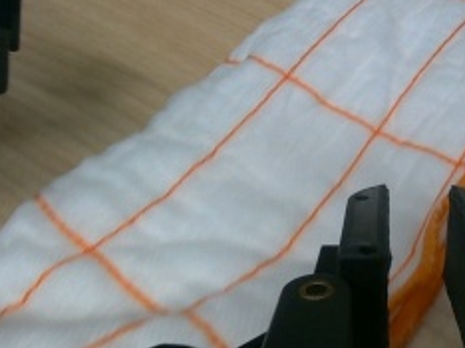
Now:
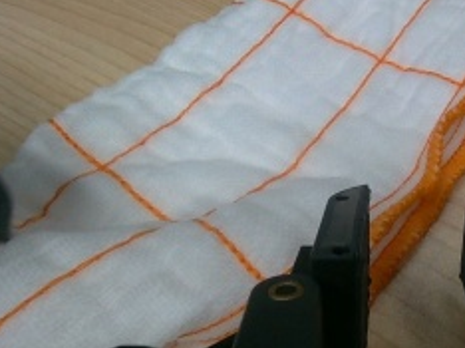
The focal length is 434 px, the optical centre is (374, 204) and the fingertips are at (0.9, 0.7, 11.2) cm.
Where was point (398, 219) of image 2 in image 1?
[397, 306]
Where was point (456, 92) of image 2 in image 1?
[452, 173]
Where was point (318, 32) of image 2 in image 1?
[314, 100]
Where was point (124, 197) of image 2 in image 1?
[111, 285]
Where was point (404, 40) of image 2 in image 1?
[400, 111]
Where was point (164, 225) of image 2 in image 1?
[153, 317]
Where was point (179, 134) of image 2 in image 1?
[170, 211]
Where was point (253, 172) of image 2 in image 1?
[246, 254]
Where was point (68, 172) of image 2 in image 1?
[53, 255]
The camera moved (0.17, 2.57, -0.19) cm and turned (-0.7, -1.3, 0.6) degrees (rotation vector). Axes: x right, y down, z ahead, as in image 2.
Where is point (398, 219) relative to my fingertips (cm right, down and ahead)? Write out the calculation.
In image 1: (397, 306)
Lens distortion: small
Corrected for the turn = (397, 306) rotated by (0.7, 1.3, -0.6) degrees = (408, 300)
Disparity in y = 300 - 219 = 81 px
Pixels from centre = 300 - 204 = 96 px
Depth = (focal length · move down - pixels from centre · move ahead) / disparity = (434 · 2.57 - 96 · (-0.19)) / 81 = (1115.38 - (-18.24)) / 81 = 1133.62 / 81 = 14.0 cm
Right of the camera = (x - centre x) · depth / focal length = (398 - 374) · 14.0 / 434 = 0.8 cm
Down from the camera = (y - centre y) · depth / focal length = (219 - 204) · 14.0 / 434 = 0.5 cm
Offset = (right, down, depth) - fingertips = (0.8, 0.5, 14.0) - (0.9, 0.7, 11.2) = (-0.1, -0.2, 2.8) cm
Between the fingers? no
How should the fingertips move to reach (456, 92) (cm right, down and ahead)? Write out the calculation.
In image 1: (452, 173)
Lens distortion: small
Corrected for the turn = (452, 173) rotated by (0.7, 1.3, -0.6) degrees = (462, 167)
Disparity in y = 167 - 92 = 75 px
Pixels from centre = 167 - 204 = -37 px
Depth = (focal length · move down - pixels from centre · move ahead) / disparity = (434 · 2.57 - (-37) · (-0.19)) / 75 = (1115.38 - 7.03) / 75 = 1108.35 / 75 = 14.8 cm
Right of the camera = (x - centre x) · depth / focal length = (456 - 374) · 14.8 / 434 = 2.8 cm
Down from the camera = (y - centre y) · depth / focal length = (92 - 204) · 14.8 / 434 = -3.8 cm
Offset = (right, down, depth) - fingertips = (2.8, -3.8, 14.8) - (0.9, 0.7, 11.2) = (1.9, -4.5, 3.6) cm
Between the fingers? no
